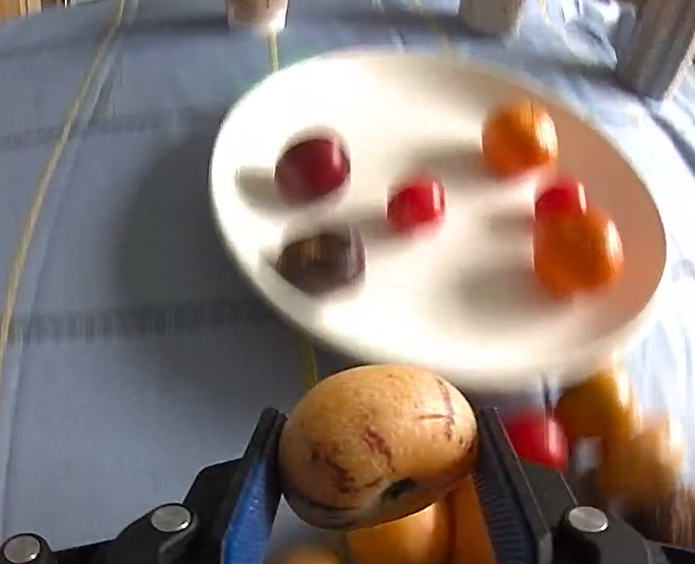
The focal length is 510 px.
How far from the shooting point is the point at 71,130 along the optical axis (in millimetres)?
316

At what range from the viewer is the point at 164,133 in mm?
318

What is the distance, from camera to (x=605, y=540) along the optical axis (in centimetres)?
6.6

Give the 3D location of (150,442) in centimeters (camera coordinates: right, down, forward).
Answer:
(-8.4, 6.7, 19.7)

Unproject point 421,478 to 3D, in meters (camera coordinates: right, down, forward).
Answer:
(0.015, 0.040, 0.098)

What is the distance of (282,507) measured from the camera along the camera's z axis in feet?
0.61

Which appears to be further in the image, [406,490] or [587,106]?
[587,106]

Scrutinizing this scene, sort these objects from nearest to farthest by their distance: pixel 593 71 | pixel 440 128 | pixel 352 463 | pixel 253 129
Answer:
pixel 352 463 < pixel 253 129 < pixel 440 128 < pixel 593 71

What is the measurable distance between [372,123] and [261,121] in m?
0.08

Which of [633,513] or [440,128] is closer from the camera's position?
[633,513]

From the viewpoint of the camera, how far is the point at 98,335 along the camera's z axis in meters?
0.22

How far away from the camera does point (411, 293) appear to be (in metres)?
0.24

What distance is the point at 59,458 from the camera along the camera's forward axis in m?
0.19

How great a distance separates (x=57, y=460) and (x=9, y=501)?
3.1 cm

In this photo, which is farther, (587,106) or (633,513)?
(587,106)

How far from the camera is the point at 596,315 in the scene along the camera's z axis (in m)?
0.23

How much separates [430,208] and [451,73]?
148mm

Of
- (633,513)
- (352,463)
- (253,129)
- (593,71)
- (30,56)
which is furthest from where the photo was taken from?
(593,71)

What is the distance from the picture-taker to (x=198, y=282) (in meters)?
0.25

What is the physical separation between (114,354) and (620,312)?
9.58 inches

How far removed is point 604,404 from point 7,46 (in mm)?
579

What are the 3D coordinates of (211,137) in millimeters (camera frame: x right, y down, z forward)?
(-89, -94, 317)

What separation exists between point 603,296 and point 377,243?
0.12 metres
